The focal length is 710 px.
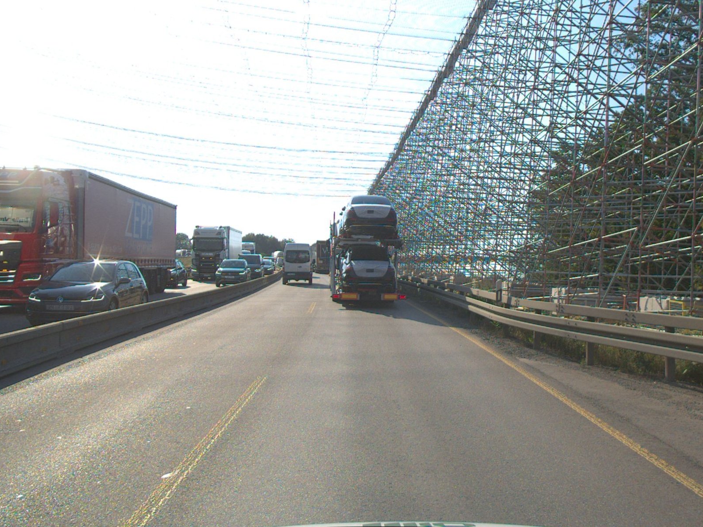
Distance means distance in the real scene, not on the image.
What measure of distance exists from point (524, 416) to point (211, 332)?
9429mm

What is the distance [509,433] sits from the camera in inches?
259

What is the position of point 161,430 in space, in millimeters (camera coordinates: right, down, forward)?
(-1723, 1447, 6544)

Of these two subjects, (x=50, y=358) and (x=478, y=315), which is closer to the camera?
(x=50, y=358)

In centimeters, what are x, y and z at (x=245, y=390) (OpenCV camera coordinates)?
(-126, 144, 851)

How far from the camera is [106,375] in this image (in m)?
9.29

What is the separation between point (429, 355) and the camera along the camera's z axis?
1197cm

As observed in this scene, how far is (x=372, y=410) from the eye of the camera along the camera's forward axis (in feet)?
24.2

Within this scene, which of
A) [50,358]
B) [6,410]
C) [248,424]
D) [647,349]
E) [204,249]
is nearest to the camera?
[248,424]

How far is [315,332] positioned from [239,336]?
1712 mm

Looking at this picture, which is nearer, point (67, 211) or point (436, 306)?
point (67, 211)

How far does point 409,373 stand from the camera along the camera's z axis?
1000 centimetres

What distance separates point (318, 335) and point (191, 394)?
6780 millimetres

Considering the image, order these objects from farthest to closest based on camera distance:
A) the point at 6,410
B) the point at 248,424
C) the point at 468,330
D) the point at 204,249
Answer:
1. the point at 204,249
2. the point at 468,330
3. the point at 6,410
4. the point at 248,424

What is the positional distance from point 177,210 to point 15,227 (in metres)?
16.5

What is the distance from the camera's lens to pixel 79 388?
8545mm

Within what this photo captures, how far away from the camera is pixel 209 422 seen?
691 cm

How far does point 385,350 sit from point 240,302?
14651mm

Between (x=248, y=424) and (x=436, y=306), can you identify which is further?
(x=436, y=306)

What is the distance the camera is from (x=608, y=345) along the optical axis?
1177 centimetres

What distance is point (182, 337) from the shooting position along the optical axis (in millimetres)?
14193

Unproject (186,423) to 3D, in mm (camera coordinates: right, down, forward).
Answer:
(-1567, 1447, 6832)

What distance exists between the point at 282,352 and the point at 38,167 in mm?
11159
